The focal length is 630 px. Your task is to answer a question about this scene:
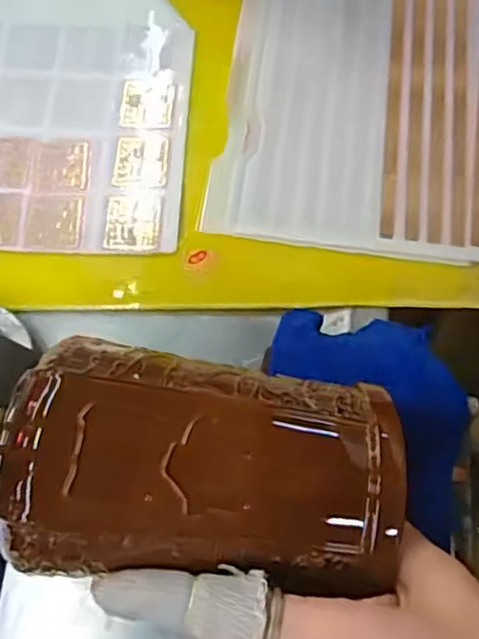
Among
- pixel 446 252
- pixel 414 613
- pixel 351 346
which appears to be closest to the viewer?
pixel 414 613

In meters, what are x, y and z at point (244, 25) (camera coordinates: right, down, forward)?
(0.003, -0.206, 0.416)

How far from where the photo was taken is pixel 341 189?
16.21 inches

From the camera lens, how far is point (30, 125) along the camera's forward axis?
0.419 metres

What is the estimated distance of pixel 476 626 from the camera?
0.244 m

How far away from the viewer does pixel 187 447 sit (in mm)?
243

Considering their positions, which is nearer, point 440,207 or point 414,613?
point 414,613

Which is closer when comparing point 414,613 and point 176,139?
point 414,613

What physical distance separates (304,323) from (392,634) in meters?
0.158

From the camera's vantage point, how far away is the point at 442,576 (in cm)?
25.3

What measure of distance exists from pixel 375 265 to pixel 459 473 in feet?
0.411

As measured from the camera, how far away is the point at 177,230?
1.312 feet

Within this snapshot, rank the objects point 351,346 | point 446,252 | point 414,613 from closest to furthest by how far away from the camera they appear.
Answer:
1. point 414,613
2. point 351,346
3. point 446,252

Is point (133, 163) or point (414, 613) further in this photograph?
point (133, 163)

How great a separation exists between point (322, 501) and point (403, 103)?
0.886 feet

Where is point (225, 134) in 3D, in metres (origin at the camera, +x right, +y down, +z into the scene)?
(-0.009, -0.124, 0.406)

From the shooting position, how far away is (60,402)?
24.4cm

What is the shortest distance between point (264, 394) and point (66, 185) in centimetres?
22.5

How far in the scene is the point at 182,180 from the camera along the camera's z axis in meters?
0.406

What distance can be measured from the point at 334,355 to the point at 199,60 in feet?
0.750

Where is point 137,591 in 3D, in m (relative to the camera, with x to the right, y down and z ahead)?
(-0.036, 0.096, 0.246)

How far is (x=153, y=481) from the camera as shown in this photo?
9.44 inches

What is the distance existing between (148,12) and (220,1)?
5.2cm
